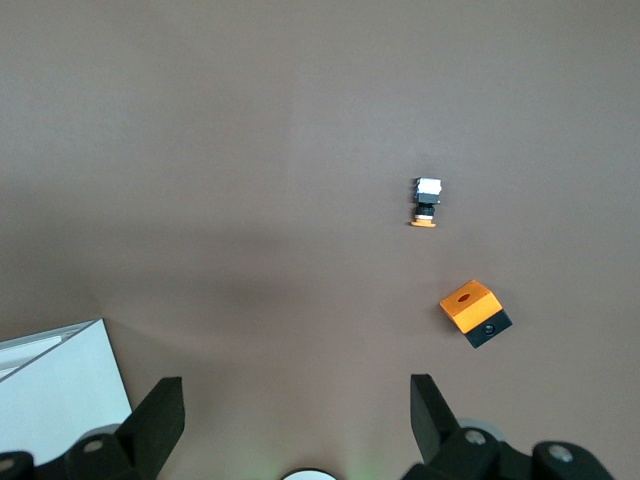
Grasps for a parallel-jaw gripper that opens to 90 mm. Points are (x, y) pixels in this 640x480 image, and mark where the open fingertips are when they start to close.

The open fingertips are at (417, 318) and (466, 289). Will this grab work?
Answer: No

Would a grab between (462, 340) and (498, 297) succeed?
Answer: Yes

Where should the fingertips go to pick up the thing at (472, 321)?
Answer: [[451, 330], [499, 298]]

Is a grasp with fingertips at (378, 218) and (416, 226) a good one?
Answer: No

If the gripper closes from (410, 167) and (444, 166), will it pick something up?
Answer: No

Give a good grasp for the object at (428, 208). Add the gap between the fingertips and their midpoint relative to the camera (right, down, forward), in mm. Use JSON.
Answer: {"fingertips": [[407, 201], [440, 203]], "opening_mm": 54, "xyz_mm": [166, -64, 630]}

